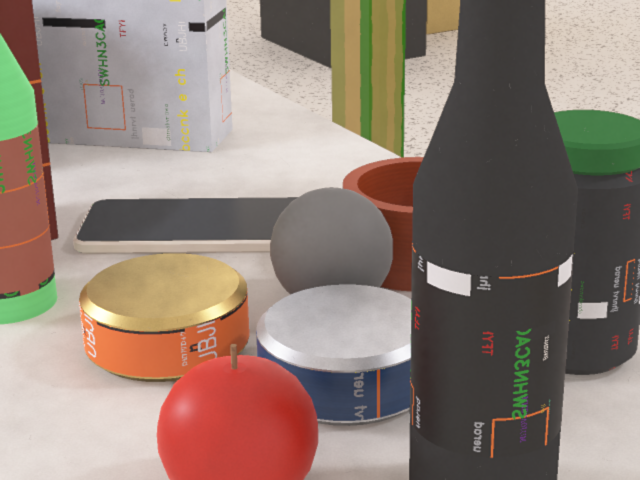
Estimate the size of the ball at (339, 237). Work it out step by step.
True size ≈ 6.4 cm
Edges: (270, 243), (390, 234)
Apparent size = √((390 - 270)² + (243 - 234)²) = 120 px
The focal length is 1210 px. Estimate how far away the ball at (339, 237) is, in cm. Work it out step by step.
Depth = focal length × true size / apparent size = 1210 × 6.4 / 120 = 64.5 cm
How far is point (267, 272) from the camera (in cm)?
70.9
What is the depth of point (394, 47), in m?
2.118
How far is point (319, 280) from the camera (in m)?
0.627
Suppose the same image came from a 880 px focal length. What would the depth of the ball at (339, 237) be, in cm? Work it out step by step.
Depth = focal length × true size / apparent size = 880 × 6.4 / 120 = 46.9 cm
